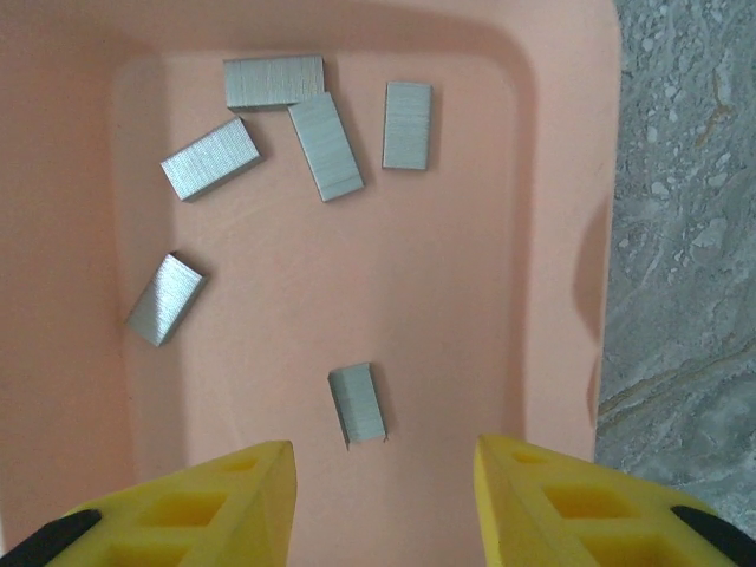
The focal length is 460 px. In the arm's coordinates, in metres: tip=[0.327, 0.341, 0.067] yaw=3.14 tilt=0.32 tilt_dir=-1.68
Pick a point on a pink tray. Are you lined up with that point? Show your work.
Pink tray: at (455, 277)
Spot straight below the gripper: (378, 382)
Gap right in the picture ≈ 0.024 m
Gap up in the picture ≈ 0.032 m
Picture right, in the arm's axes = (cos(yaw), sin(yaw)) = (cos(3.14), sin(3.14)) = (-1.000, 0.002)
Picture up, in the arm's axes = (-sin(yaw), cos(yaw)) = (-0.002, -1.000)
Move = gap right · picture right + gap up · picture up = 0.024 · (-1.000, 0.002) + 0.032 · (-0.002, -1.000) = (-0.024, -0.032) m
New position = tip + move = (0.327, 0.341) + (-0.024, -0.032) = (0.303, 0.309) m
Length of the move = √((-0.024)² + (-0.032)²) = 0.040 m
Lined up (within 0.02 m)? 0.040 ≥ 0.02, so no
